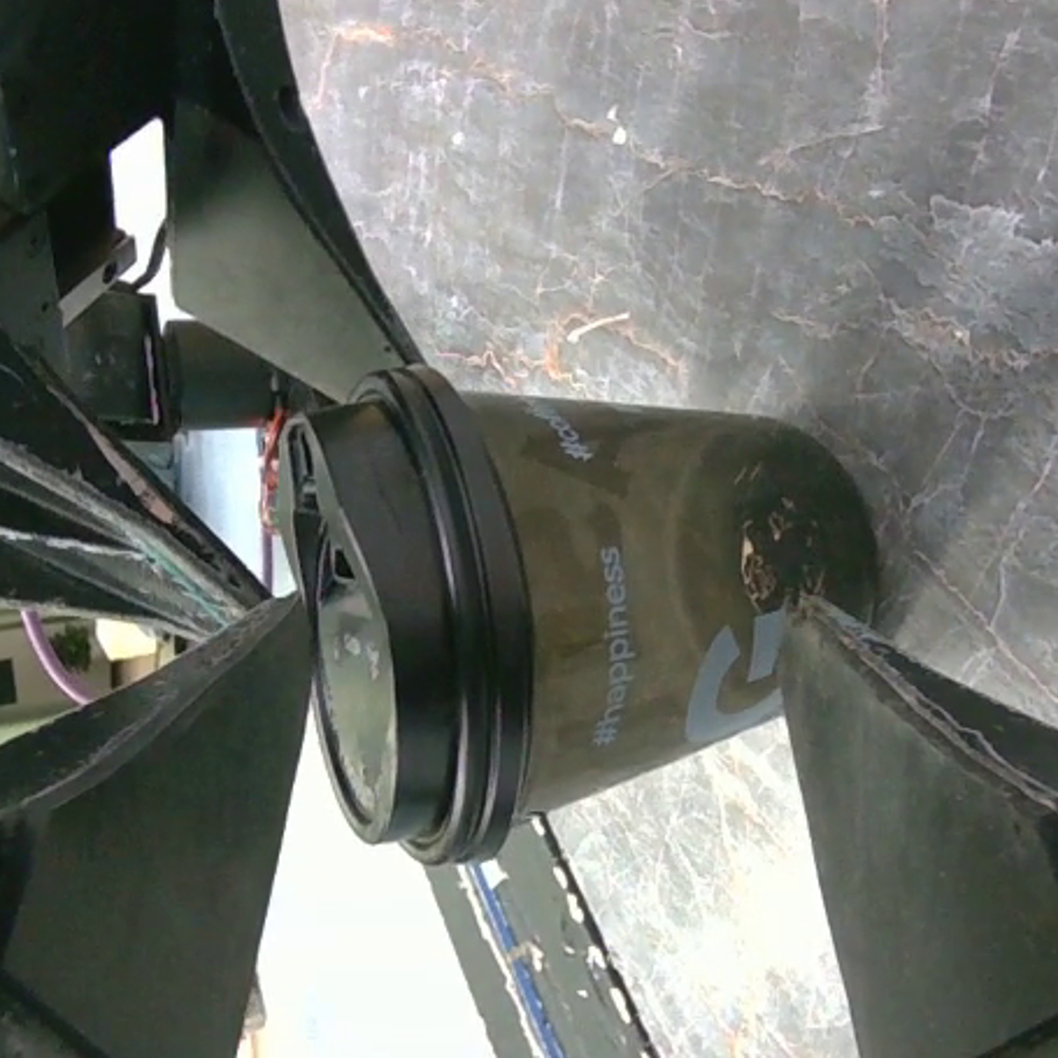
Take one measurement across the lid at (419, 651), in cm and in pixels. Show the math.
Actual span ~ 8.3 cm
Edge pixels: (370, 377), (458, 860)
Span in pixels = sqrt((458 - 370)**2 + (860 - 377)**2) = 491 px
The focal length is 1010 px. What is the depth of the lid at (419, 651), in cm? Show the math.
Depth = focal length * actual span / span in pixels = 1010 * 8.3 / 491 = 17.1 cm
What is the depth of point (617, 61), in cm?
27.5
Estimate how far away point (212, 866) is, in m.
0.107
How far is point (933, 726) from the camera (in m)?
0.094
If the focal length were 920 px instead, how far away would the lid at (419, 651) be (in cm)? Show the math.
Depth = focal length * actual span / span in pixels = 920 * 8.3 / 491 = 15.6 cm
